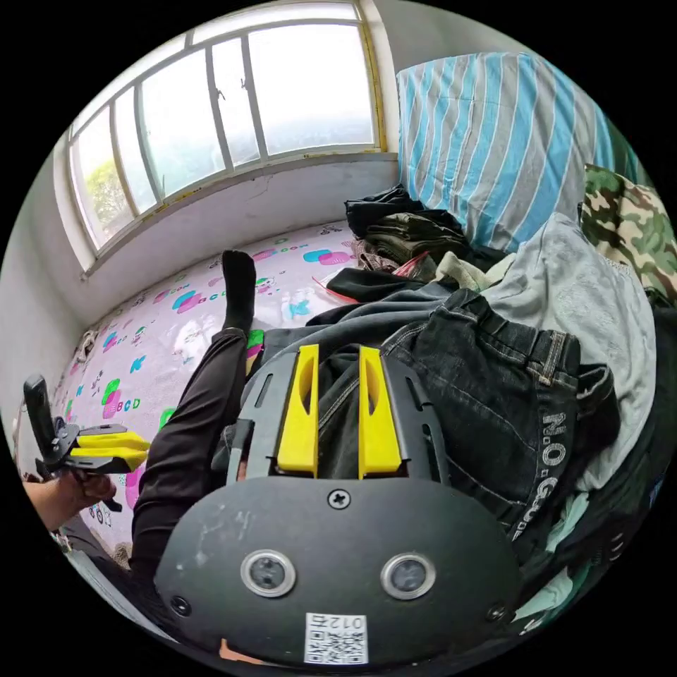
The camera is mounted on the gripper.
Judging by eye, the spot at [343, 173] is 5ft from the camera.
The distance from the camera to the spot at [391, 205] is 3ft.
For the spot at [217, 214] versus the spot at [371, 273], the deeper object is the spot at [217, 214].
The spot at [202, 216] is at a depth of 4ft.
The camera is separated from the spot at [276, 235] by 6ft.
The 3D distance between the spot at [371, 273] and the spot at [202, 216] comes to 6ft.
